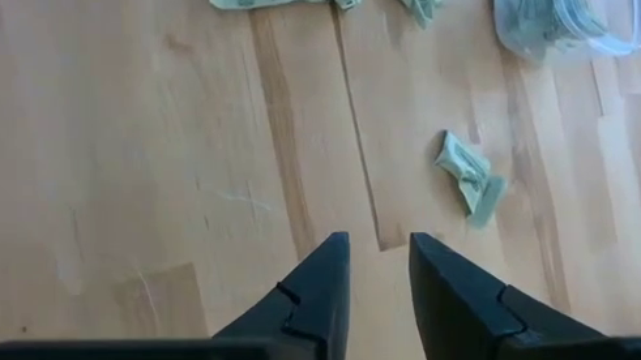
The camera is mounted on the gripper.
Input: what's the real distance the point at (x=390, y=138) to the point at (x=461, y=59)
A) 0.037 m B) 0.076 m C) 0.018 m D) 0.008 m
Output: B
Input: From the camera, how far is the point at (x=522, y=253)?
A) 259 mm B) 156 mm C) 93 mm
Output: A
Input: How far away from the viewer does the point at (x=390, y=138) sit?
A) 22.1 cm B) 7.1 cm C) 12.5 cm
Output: A
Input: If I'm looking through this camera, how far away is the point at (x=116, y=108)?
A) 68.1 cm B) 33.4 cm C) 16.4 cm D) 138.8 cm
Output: C
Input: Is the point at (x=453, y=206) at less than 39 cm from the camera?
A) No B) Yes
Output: B
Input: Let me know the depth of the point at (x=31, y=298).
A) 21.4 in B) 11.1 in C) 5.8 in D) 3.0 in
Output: C
